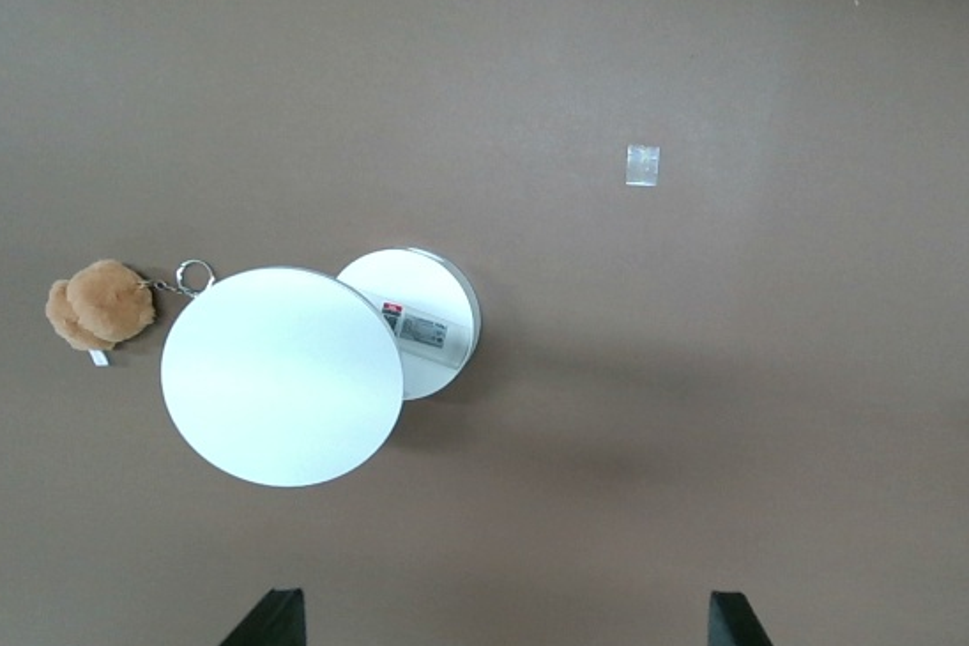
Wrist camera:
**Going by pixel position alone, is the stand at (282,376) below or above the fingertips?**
above

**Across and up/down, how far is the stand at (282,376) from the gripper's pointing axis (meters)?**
0.126 m to the left; 0.032 m up

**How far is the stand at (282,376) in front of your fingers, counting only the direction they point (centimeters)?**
18.5 cm

